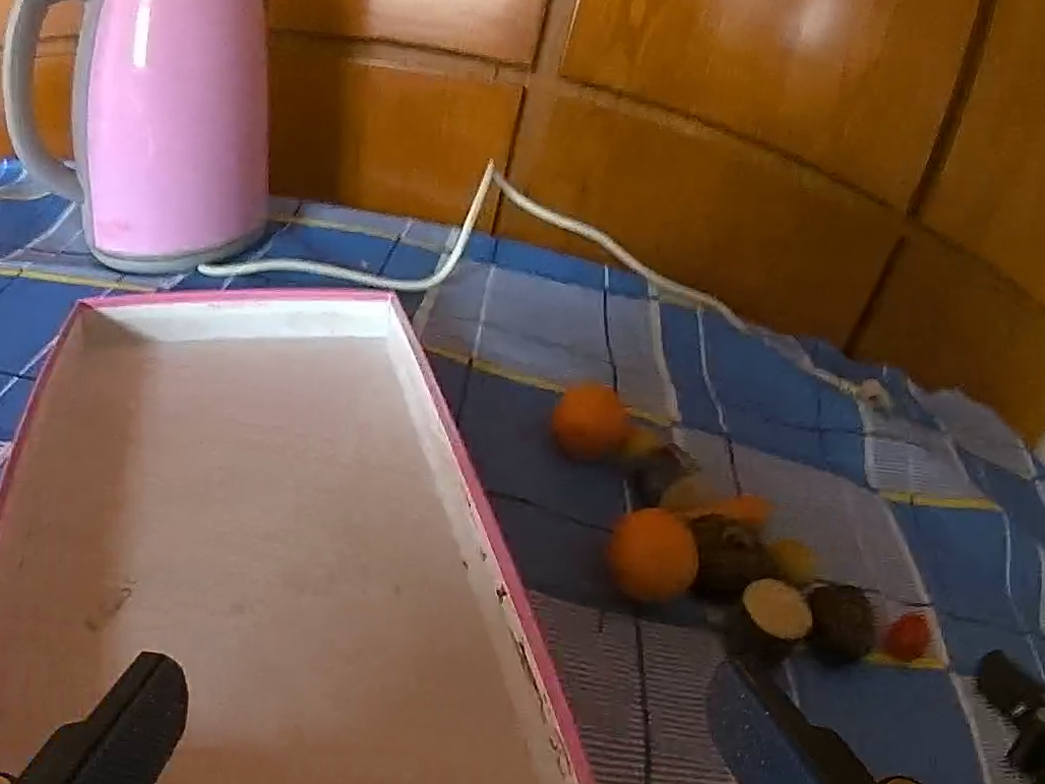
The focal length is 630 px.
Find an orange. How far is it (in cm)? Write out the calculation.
Pixel: (651, 546)
Opposite edges: (652, 508), (652, 601)
Size in the image = 601 − 508 = 93 px
Real size ≈ 3.8 cm
Distance from the camera = focal length × real size ÷ size in the image = 630 × 3.8 ÷ 93 = 25.7 cm
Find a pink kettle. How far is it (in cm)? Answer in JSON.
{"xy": [171, 82], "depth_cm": 30.4}
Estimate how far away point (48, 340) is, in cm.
31.4
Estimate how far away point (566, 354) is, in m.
0.396
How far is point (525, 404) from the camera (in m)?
0.347
